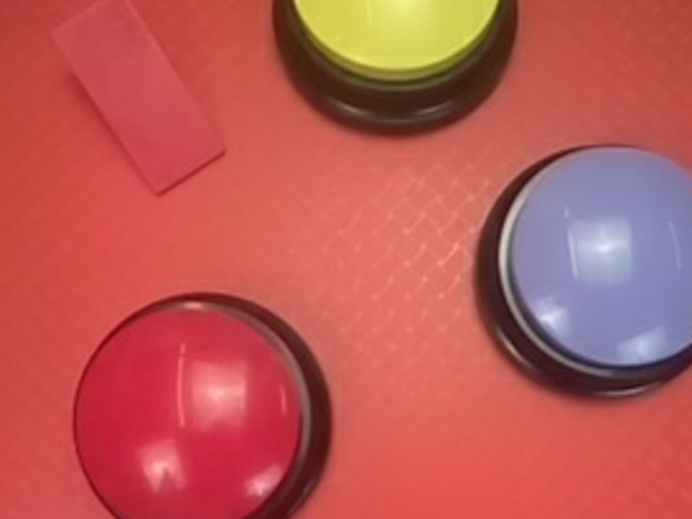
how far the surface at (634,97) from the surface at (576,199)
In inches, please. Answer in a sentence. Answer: The Euclidean distance from the surface at (634,97) to the surface at (576,199) measures 2.8 inches.
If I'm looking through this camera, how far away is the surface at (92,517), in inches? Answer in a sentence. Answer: The estimated depth of the surface at (92,517) from the camera is 11.5 inches.
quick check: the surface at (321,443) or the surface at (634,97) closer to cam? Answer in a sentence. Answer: In the comparison between the surface at (321,443) and the surface at (634,97), the closer to the camera is the surface at (321,443).
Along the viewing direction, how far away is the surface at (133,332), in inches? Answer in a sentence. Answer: Relative to the camera, the surface at (133,332) sits at a depth of 10.6 inches.
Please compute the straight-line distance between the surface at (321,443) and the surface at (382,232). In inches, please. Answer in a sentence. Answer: The straight-line distance between the surface at (321,443) and the surface at (382,232) is 3.2 inches.
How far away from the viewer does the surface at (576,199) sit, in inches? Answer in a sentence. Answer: Measured from the camera, the surface at (576,199) is 10.8 inches away.
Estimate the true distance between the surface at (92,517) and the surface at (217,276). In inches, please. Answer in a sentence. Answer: The 3D distance between the surface at (92,517) and the surface at (217,276) comes to 3.8 inches.
